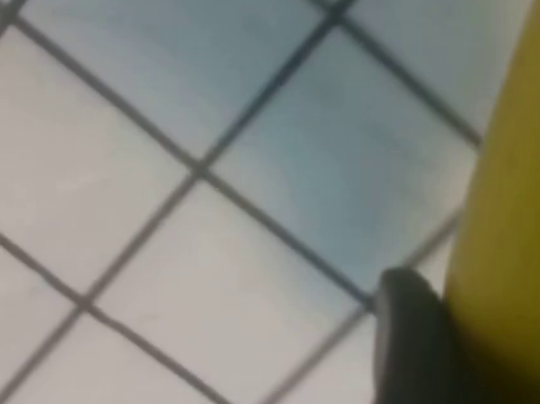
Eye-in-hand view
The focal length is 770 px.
From where the picture was taken, pixel (x=267, y=248) is about 0.168 m away.
Pixel (x=114, y=111) lies at a distance from pixel (x=367, y=229) of about 0.059 m.
From where the picture was taken, pixel (x=114, y=111) is about 0.159 m away.
From where the picture was taken, pixel (x=367, y=229) is about 0.167 m away.
In this image, the depth of pixel (x=479, y=65) is roughly 0.155 m.
Looking through the camera, pixel (x=311, y=329) is about 0.175 m away.
Pixel (x=278, y=67) appears at a camera distance of 0.155 m.
